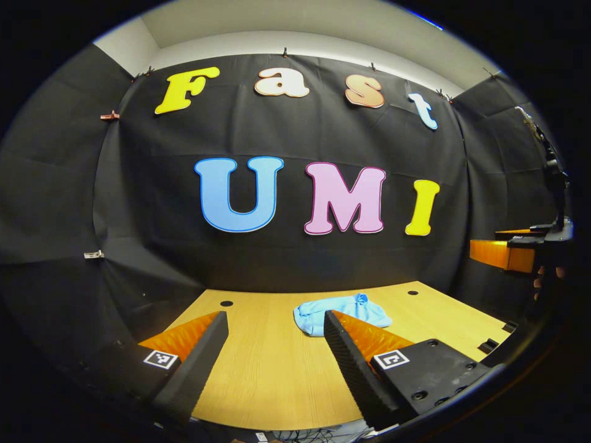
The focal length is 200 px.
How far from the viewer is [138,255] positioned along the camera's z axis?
25.71 inches

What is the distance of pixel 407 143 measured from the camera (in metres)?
0.738

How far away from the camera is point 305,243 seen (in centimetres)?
77.9

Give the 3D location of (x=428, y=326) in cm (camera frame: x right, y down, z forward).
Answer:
(45.8, 39.3, 45.9)

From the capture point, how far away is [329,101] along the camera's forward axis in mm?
695

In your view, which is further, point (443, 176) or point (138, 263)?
point (443, 176)

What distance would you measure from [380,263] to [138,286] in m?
1.098

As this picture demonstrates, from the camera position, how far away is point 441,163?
0.757m

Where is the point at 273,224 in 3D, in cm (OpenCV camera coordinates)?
(-8.2, 1.2, 74.9)

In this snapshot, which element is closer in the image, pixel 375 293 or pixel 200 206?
pixel 200 206

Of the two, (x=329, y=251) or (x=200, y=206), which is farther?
(x=329, y=251)

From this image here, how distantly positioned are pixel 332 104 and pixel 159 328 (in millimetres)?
1379

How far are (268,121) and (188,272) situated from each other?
79.0 cm

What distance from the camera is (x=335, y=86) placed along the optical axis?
0.684 metres

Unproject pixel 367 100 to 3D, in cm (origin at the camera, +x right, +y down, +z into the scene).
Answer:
(33.8, -62.4, 69.9)

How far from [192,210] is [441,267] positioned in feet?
4.141

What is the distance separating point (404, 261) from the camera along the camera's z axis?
0.845 m

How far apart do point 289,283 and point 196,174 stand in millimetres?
633

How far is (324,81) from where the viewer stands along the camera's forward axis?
2.223 feet

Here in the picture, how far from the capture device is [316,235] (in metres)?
0.776

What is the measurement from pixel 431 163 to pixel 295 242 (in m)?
0.788
